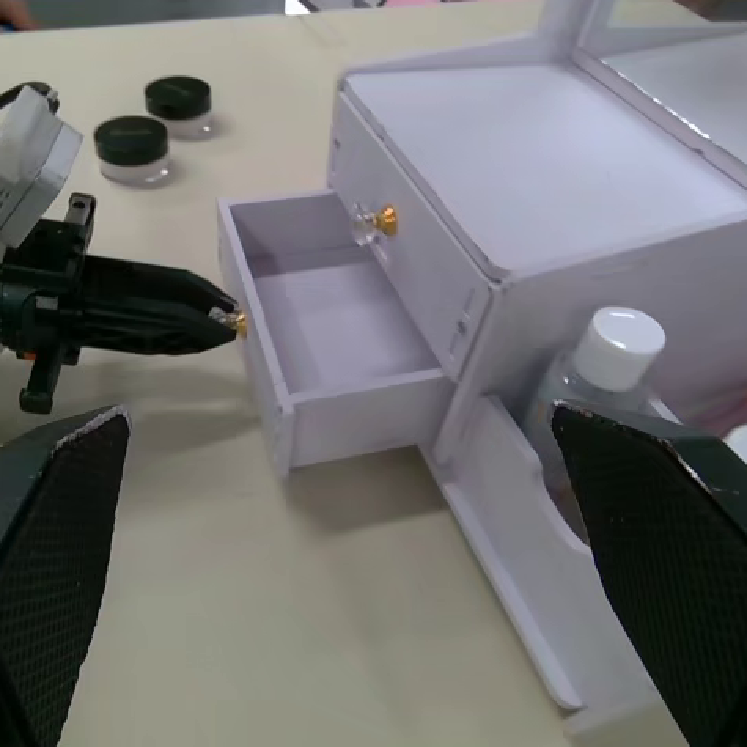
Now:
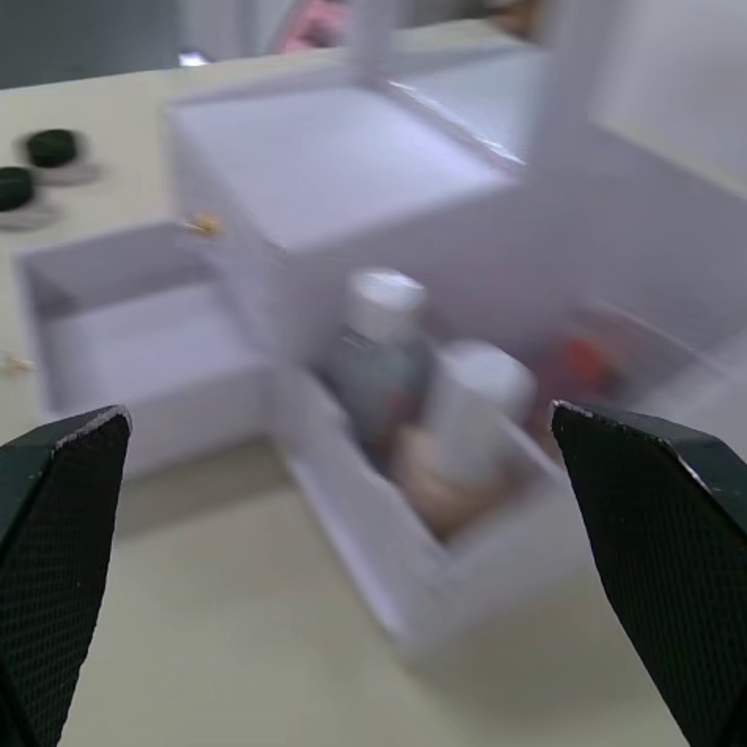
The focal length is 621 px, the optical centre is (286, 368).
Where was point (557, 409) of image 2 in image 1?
on the gripper
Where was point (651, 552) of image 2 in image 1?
on the gripper
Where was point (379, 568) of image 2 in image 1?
[564, 636]
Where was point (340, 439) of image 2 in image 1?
[537, 490]
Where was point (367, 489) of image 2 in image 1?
[567, 553]
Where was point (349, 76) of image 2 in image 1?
[546, 51]
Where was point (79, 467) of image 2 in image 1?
on the gripper
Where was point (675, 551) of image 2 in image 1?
on the gripper
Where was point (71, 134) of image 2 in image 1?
[199, 85]
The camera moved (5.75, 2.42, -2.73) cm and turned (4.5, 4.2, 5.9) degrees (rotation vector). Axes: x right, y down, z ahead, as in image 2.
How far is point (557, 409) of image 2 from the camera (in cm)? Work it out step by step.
Match in image 1: it moves with the camera, so can't triangulate
Depth by eye ≈ 10.5 cm
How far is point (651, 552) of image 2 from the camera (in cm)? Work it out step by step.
Match in image 1: it moves with the camera, so can't triangulate
Depth by eye ≈ 7.6 cm
